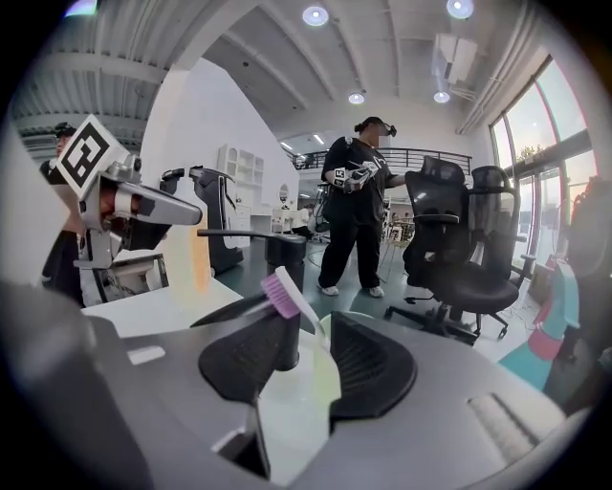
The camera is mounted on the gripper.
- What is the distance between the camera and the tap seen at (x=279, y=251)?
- ~0.4 ft
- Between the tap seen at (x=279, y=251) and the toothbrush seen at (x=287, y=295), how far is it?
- ~0.2 ft
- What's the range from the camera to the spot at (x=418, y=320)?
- ~2.4 ft
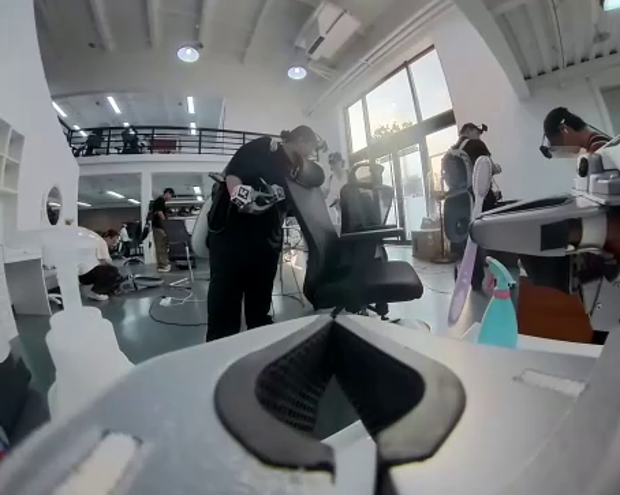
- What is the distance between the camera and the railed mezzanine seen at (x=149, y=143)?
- ~14.3 ft
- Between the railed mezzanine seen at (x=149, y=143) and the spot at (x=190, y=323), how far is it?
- ~17.7 ft
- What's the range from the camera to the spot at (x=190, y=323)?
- ~5.4 ft
